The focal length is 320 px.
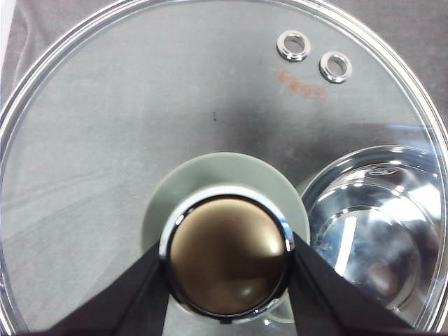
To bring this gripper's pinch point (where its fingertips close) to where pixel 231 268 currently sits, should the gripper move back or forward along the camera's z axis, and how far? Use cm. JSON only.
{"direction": "back", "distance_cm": 2.2}

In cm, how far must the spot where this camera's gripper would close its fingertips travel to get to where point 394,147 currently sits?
28.8

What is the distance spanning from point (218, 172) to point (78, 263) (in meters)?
0.419

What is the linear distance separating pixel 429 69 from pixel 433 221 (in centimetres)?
27.5

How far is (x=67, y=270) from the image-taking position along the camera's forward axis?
1.494ft

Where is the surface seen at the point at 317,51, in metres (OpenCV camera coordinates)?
(0.150, -0.200, 0.547)

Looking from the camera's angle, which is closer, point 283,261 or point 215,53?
point 283,261

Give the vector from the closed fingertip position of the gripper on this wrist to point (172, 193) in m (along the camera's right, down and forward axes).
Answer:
(-0.023, -0.020, 0.000)

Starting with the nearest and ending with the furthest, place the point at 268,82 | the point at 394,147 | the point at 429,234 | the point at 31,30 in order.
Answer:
1. the point at 394,147
2. the point at 429,234
3. the point at 268,82
4. the point at 31,30

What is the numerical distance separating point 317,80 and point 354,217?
0.237m

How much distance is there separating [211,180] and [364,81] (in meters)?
0.493

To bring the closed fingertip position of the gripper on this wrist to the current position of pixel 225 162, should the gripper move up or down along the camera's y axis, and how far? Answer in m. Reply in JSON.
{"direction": "up", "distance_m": 0.032}

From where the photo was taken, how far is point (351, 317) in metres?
0.070

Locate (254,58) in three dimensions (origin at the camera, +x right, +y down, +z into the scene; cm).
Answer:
(4.3, -18.9, 54.6)

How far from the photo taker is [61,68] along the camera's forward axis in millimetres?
550

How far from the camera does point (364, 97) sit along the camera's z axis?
0.523 metres

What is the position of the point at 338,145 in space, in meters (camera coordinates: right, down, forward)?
(0.172, -0.037, 0.500)

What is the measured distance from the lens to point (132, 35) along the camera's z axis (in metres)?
0.566

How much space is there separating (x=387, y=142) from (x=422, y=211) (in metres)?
0.129

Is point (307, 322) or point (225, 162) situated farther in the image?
point (225, 162)

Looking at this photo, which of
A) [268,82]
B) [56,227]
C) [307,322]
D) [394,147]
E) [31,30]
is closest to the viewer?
[307,322]

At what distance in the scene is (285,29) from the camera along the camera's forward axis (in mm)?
561

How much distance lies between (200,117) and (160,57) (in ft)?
0.437

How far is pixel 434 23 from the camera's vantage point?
1.837ft

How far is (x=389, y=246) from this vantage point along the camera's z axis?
429mm

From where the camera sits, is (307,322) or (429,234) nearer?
(307,322)

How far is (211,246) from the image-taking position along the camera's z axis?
0.101 meters
